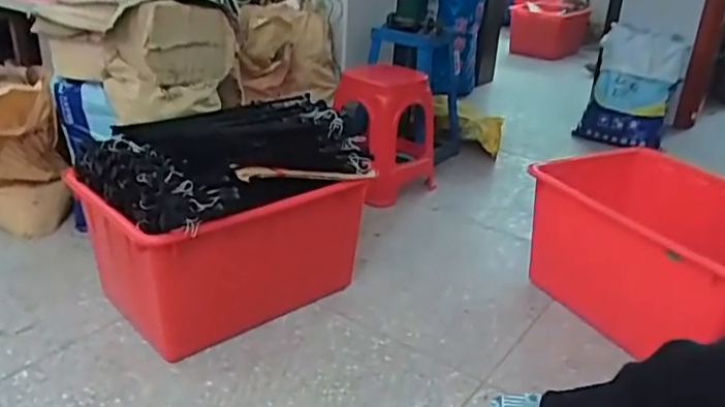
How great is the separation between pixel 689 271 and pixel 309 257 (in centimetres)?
99.5

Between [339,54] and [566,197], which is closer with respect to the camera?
[566,197]

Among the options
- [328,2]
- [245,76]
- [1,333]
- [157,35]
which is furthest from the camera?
[328,2]

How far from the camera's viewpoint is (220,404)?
1.534 metres

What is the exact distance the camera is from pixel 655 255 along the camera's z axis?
5.144 feet

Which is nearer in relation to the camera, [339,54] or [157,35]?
[157,35]

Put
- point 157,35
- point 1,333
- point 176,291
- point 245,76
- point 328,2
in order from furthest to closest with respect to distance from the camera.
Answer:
point 328,2, point 245,76, point 157,35, point 1,333, point 176,291

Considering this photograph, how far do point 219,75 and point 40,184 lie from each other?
0.746m

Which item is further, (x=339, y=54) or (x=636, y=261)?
(x=339, y=54)

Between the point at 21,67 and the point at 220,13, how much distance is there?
103.1 cm

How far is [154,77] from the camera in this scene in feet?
5.990

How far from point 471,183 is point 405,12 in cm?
78.9

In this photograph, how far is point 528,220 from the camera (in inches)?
96.04

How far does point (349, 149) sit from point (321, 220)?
0.223 meters

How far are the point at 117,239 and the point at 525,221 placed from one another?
1.535 metres

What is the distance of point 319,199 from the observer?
1.680m

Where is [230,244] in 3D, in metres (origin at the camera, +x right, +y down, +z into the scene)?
(-0.324, 0.101, 1.555)

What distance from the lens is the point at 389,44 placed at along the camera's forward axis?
2.535 meters

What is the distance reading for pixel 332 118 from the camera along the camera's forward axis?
180.1cm

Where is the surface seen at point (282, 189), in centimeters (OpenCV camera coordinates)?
(-21.1, -3.7, 166.6)

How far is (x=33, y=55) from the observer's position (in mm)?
2401

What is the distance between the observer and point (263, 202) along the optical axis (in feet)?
5.239

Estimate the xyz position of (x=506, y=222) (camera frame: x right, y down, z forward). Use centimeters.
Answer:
(56.0, 7.4, 245.3)
